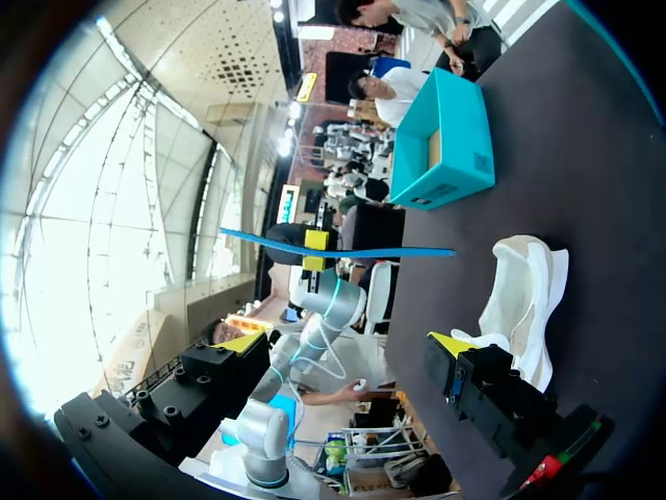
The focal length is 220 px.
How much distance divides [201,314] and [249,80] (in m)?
6.76

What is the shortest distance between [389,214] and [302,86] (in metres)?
5.46

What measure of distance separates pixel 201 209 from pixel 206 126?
249.9cm

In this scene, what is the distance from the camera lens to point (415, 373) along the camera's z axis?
61.3 centimetres

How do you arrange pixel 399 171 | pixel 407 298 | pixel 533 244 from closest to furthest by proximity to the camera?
pixel 533 244, pixel 399 171, pixel 407 298

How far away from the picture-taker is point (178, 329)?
4.13m

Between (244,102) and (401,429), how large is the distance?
793.2 centimetres

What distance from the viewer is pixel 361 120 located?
4702mm

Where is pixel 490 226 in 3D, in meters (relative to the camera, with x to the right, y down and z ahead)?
(0.299, -0.062, 0.386)

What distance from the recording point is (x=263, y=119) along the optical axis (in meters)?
5.44

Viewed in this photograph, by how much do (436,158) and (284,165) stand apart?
23.028ft

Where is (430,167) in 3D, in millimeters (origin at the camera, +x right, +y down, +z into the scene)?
(298, -320, 703)

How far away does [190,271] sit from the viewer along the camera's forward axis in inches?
194.15

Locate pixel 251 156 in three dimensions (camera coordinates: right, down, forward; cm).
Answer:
(-304.1, -314.5, 594.8)

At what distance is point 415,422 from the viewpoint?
5.532ft

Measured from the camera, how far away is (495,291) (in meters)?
0.26

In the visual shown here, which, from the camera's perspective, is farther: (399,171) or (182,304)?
(182,304)

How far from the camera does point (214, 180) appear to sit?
538.4 cm

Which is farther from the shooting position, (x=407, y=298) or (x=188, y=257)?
(x=188, y=257)

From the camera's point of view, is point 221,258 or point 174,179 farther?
point 221,258

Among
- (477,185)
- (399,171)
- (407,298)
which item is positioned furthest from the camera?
(407,298)

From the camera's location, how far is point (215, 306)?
5.72m

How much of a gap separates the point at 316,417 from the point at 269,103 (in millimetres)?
7706
